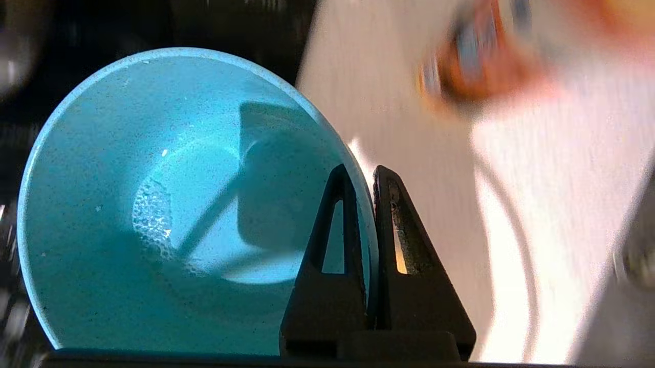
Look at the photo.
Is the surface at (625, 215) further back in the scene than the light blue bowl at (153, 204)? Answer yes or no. yes
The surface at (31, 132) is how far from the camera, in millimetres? 259 millimetres
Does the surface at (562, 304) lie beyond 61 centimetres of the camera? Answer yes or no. no
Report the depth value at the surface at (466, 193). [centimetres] 27.8 centimetres
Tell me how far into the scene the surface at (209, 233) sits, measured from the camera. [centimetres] 18.9 centimetres
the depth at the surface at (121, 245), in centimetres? 18.1 centimetres
